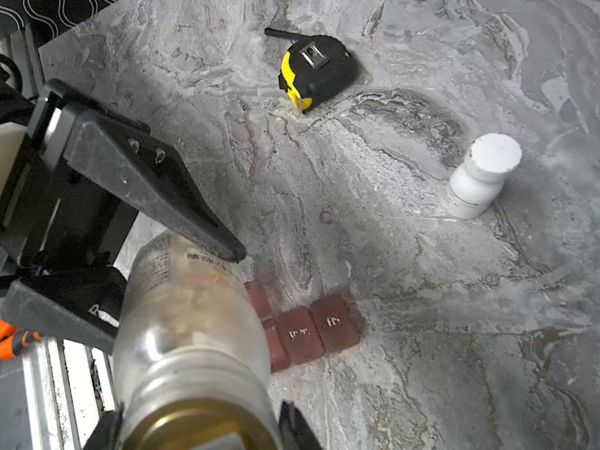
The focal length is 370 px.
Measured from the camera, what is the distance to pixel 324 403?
0.315 m

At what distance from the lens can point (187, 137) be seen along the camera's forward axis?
423mm

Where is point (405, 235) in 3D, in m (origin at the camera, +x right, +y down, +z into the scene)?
(0.087, 0.009, 0.368)

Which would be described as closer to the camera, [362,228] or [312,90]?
[362,228]

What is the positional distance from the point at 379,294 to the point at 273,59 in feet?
0.940

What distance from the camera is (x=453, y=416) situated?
313 mm

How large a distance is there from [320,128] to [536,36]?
22.3 centimetres

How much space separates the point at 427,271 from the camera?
35.5 centimetres

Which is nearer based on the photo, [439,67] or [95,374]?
[95,374]

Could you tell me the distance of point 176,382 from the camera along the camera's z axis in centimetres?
7.7

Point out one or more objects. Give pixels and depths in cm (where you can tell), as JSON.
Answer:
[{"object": "reddish-brown containers", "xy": [316, 327], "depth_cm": 31.5}, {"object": "marble table", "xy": [489, 414], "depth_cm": 31.4}, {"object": "clear pill bottle", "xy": [189, 311]}]

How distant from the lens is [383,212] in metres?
0.377

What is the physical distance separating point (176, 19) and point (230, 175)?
10.55 inches

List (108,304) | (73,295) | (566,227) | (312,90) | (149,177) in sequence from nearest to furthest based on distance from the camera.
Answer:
1. (149,177)
2. (73,295)
3. (108,304)
4. (566,227)
5. (312,90)

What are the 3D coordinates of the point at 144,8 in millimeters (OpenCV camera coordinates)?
(-233, -310, 519)

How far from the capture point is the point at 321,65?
1.335 ft

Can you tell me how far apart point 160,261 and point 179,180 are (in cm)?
5.0

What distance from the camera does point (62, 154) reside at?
13.0cm
